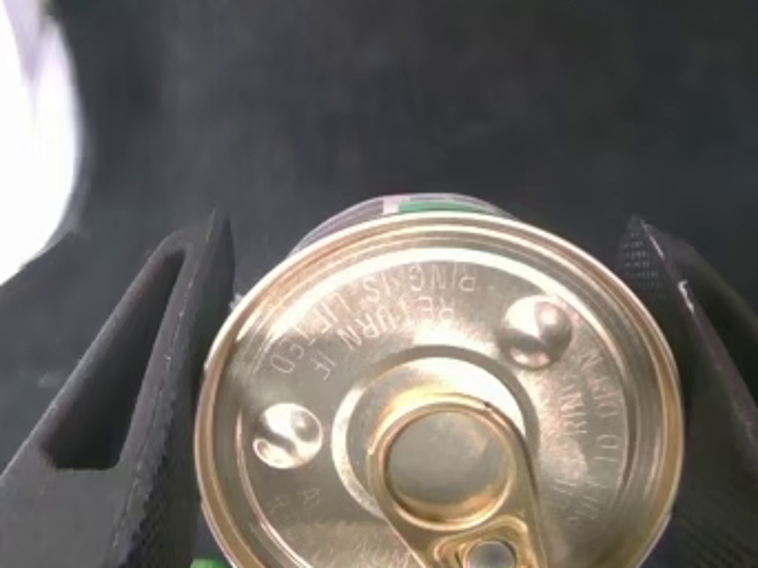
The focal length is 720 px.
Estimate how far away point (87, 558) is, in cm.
7.6
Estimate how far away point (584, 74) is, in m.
0.137
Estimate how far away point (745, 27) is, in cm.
13.3
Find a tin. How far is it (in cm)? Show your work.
Position in the image: (442, 440)
Opposite edges: (219, 333), (656, 539)
Span in pixels = sqrt((656 - 219)^2 + (539 - 333)^2) = 483 px
Actual span: about 7.1 cm
Distance from the camera = focal length * actual span / span in pixels = 720 * 7.1 / 483 = 10.6 cm
